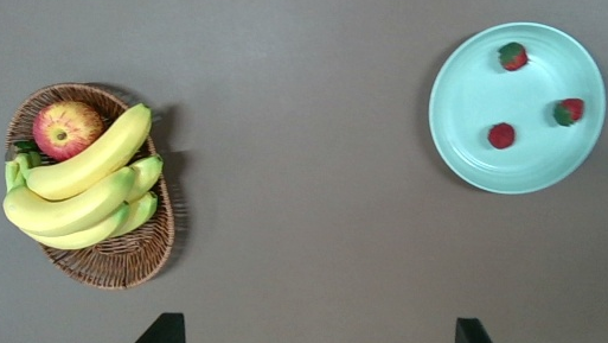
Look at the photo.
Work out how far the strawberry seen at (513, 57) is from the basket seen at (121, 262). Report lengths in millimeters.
About 575mm
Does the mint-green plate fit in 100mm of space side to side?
Nope
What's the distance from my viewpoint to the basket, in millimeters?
About 635mm
